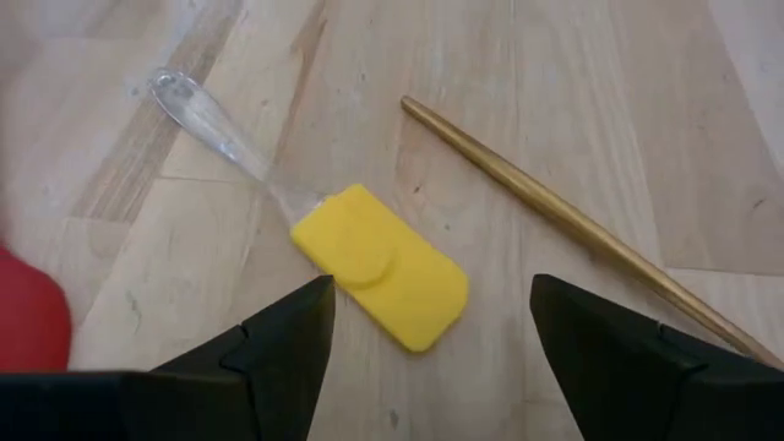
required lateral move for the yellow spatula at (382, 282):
left
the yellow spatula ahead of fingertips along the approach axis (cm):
1.4
